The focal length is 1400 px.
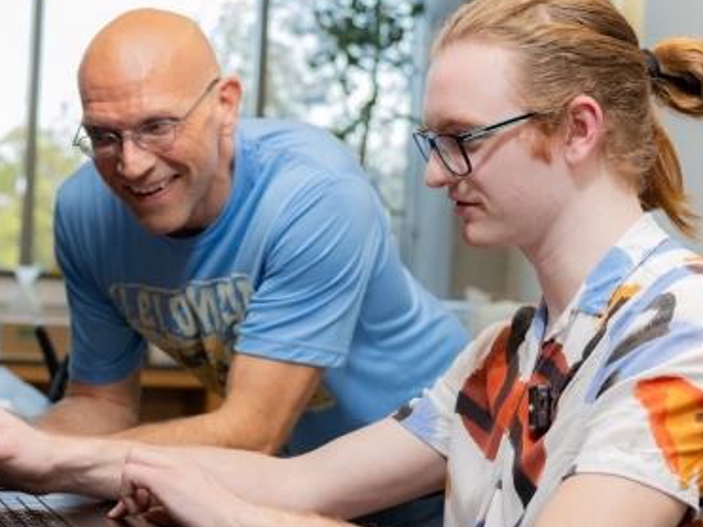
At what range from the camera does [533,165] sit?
4.40 ft

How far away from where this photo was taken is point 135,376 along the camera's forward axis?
2.16 m

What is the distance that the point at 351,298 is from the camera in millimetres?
1908

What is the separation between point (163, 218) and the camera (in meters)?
1.87

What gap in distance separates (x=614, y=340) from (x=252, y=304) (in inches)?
29.2

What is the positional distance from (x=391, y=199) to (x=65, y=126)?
4.76ft

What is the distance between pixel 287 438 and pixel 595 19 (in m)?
0.81

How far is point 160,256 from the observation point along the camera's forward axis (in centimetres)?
197

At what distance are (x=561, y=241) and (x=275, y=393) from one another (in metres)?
0.57

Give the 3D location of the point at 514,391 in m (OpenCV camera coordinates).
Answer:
(0.16, 0.13, 1.40)

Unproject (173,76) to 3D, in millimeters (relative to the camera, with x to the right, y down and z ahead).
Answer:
(-236, -247, 1851)

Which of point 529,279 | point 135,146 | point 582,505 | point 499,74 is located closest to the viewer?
point 582,505

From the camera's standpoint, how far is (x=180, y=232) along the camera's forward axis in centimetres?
197

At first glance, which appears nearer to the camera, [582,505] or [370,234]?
[582,505]

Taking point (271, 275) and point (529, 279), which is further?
point (529, 279)

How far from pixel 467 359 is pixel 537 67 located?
0.35m

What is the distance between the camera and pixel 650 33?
16.9 ft

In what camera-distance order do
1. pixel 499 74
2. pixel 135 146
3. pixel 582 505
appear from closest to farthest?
pixel 582 505
pixel 499 74
pixel 135 146

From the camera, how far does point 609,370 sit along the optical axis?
120 centimetres

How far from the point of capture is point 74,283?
212 cm

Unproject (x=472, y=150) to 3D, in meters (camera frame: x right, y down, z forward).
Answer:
(0.12, -0.11, 1.35)

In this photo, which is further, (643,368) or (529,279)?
(529,279)

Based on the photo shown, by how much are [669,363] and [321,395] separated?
3.10ft
